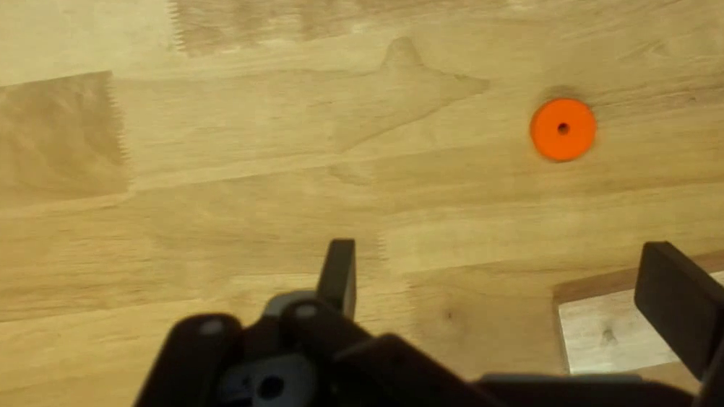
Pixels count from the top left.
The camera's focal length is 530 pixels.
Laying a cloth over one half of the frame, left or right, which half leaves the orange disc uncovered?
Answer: left
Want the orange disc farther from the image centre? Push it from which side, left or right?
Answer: left
